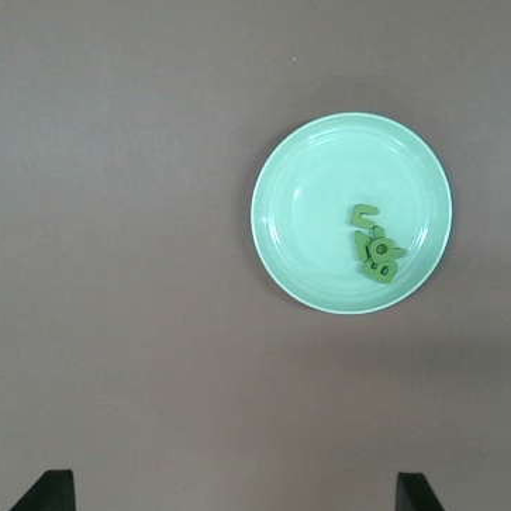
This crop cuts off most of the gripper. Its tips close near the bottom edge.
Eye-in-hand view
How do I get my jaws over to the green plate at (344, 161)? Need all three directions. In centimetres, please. Right 8.6 cm, up 16.6 cm, forward 40.5 cm
